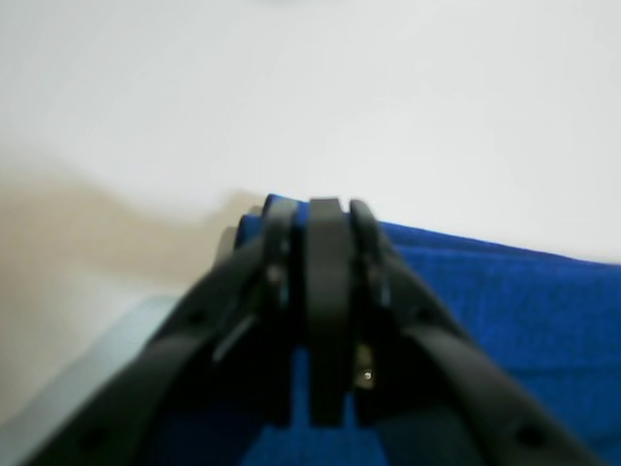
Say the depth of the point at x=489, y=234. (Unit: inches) 8.2 inches
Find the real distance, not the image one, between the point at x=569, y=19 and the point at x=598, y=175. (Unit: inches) 2.8 inches
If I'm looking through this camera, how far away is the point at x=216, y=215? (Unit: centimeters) 19.7 centimeters
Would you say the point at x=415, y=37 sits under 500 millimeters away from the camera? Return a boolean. true
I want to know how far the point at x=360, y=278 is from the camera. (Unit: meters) 0.101 meters
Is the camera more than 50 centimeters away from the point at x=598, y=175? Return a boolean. false
